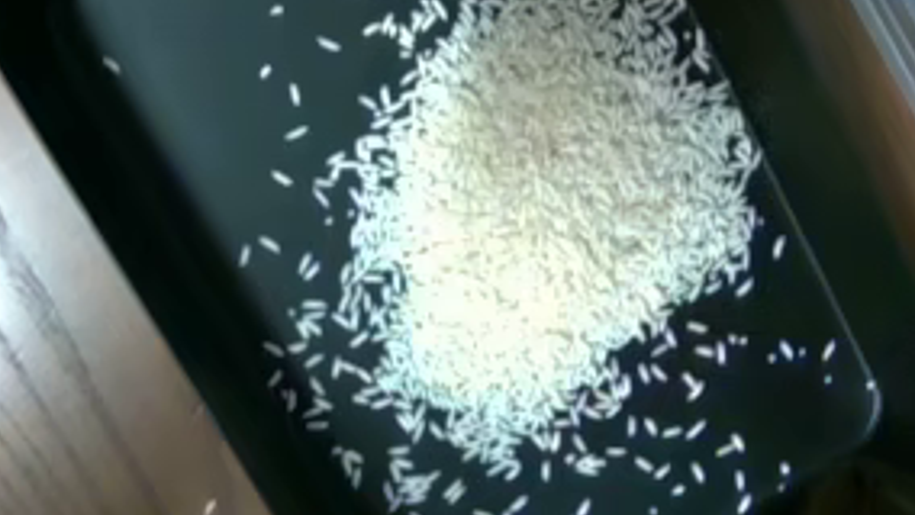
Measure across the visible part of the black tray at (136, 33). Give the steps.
Actual size ≈ 19.6 cm
Edges: (199, 387), (800, 57)
Size in pixels = √((800 − 199)² + (387 − 57)²) = 686 px
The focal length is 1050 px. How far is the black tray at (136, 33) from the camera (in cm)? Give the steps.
Distance = focal length × actual size ÷ size in pixels = 1050 × 19.6 ÷ 686 = 30.0 cm
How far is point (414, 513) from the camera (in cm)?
32.2
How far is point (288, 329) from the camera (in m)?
0.312
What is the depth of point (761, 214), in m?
0.322
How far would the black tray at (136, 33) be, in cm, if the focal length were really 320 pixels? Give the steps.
Distance = focal length × actual size ÷ size in pixels = 320 × 19.6 ÷ 686 = 9.1 cm
